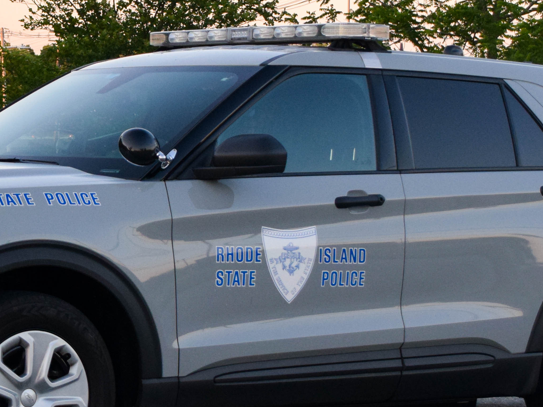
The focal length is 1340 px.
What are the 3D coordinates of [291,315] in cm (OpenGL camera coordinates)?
(8, -46, -548)

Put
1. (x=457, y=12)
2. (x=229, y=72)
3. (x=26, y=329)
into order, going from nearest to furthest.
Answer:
(x=26, y=329), (x=229, y=72), (x=457, y=12)

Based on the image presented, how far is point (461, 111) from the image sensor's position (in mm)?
6347

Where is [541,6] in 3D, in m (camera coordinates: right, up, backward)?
(5.15, 3.78, -25.99)

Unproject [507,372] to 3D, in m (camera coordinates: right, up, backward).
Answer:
(1.07, -0.76, -6.18)

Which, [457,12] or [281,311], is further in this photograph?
[457,12]

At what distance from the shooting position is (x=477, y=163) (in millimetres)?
6254

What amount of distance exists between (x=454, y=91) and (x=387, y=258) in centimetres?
104

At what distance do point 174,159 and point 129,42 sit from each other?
1198 inches

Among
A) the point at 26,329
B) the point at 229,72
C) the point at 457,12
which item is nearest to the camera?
the point at 26,329

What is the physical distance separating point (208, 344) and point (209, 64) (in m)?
1.33

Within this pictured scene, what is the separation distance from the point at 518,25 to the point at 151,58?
20.1 metres

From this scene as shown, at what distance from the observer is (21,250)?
4.82 metres

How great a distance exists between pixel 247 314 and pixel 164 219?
53 centimetres

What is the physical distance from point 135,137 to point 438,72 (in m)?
1.82

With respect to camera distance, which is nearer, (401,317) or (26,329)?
(26,329)

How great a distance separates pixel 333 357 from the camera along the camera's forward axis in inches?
221

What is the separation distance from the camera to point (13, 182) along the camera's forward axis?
4.97m

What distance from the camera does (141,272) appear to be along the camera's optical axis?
16.7 feet

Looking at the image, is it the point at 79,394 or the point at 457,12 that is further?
the point at 457,12

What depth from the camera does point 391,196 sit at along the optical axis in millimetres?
5830

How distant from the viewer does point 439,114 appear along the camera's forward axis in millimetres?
6244

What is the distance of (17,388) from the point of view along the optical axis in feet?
15.9
